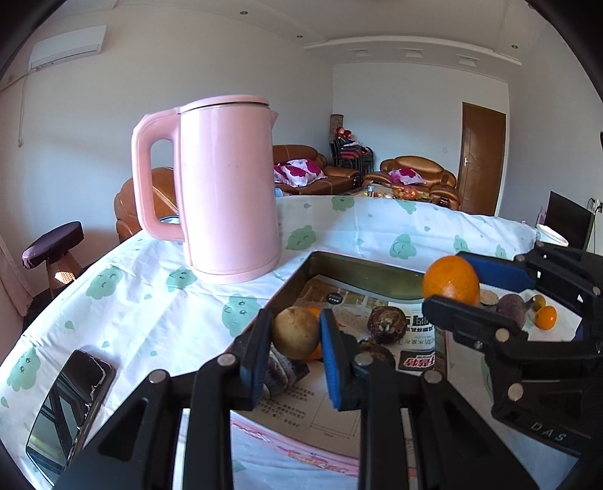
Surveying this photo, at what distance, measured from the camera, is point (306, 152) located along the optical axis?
10.735ft

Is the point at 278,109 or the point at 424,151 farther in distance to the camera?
the point at 424,151

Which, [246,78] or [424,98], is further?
[424,98]

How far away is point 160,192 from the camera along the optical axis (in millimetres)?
1015

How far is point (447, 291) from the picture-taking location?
10.0cm

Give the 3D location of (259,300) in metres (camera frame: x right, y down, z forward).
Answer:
(-0.040, 0.048, 0.258)

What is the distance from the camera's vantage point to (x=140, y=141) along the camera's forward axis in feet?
0.624

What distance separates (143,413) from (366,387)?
0.075m

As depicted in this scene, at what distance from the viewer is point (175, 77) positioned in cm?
161.5

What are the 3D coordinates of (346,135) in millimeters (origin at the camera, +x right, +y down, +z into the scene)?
(968, -2277, 3799)

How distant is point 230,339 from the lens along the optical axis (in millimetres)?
205

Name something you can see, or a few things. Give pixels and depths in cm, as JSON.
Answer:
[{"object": "brown fruit", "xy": [296, 332], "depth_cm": 10.2}]

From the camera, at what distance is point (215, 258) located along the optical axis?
10.79 inches

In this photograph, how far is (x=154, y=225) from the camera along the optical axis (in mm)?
246

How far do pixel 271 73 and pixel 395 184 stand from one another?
2.465m

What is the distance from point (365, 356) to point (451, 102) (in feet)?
15.266

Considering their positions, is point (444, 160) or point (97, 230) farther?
point (444, 160)

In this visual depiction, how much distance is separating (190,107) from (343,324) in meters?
0.281
